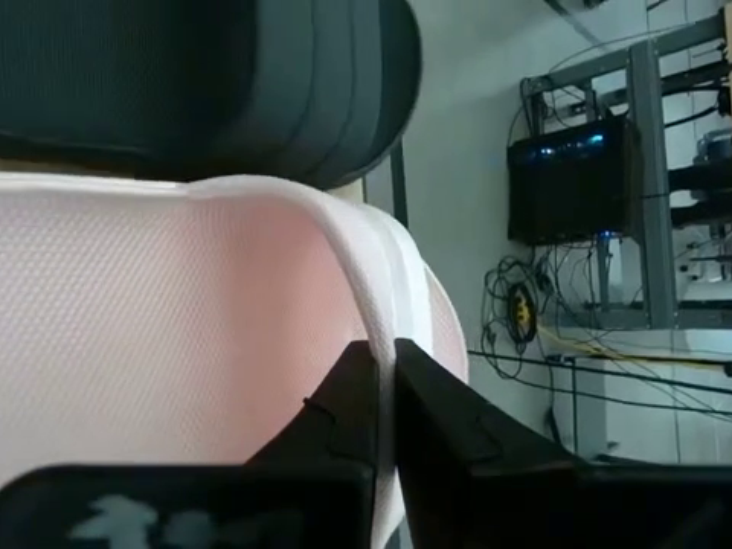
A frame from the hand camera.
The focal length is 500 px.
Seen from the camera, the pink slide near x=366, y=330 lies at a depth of 9.7 centimeters.
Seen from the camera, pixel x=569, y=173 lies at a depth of 221.8 centimeters.
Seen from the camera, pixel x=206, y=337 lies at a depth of 13.4 centimeters.
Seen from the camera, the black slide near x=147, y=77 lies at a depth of 13.1 centimeters.
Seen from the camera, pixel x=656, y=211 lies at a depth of 213.6 centimeters.
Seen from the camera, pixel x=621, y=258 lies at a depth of 246.5 centimeters.
